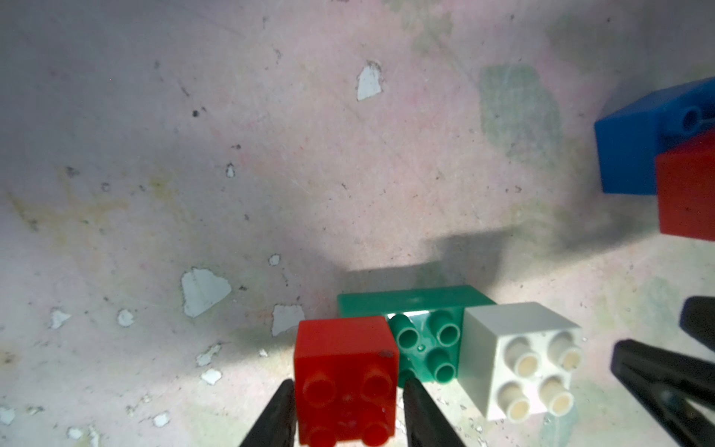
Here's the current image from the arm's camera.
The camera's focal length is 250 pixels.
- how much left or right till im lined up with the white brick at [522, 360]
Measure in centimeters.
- Right: 5.5 cm
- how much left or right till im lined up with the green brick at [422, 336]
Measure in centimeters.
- Right: 2.7 cm
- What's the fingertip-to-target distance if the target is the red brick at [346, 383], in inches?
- 0.9 in
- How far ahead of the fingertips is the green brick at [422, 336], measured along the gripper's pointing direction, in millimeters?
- 7 mm
